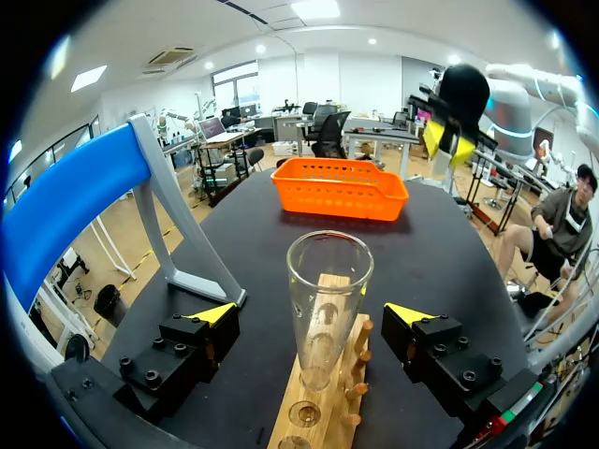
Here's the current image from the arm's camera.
Operator: What distance separates the surface at (219,224) from the camera? Measure in millimetres. Reply in plain English.
Robot: Estimated at 428 millimetres.
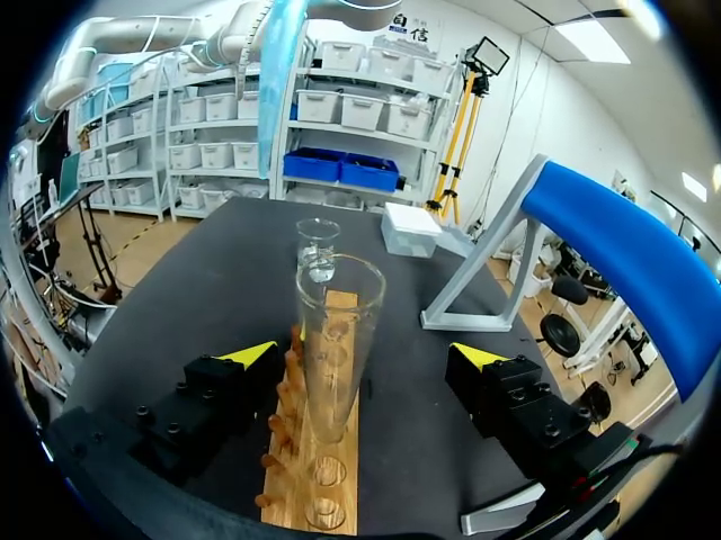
Operator: What distance separates the surface at (211,149) from the camera? Measure in millimetres. Reply in plain English.
Robot: Estimated at 1479 millimetres.
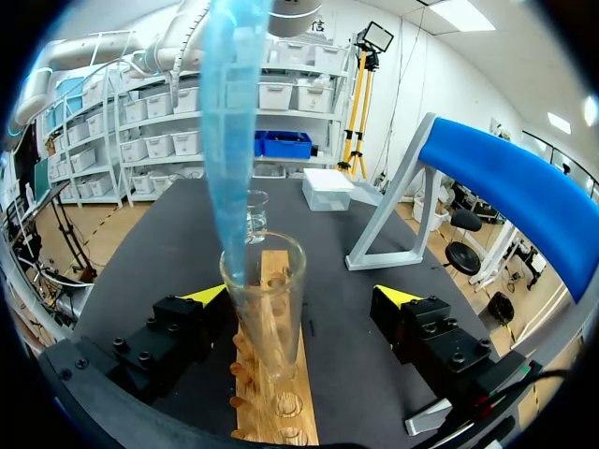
Operator: What distance separates the surface at (303,75) from the camera? Measure in millimetres. Reply in plain English.
Robot: Estimated at 1580 millimetres.
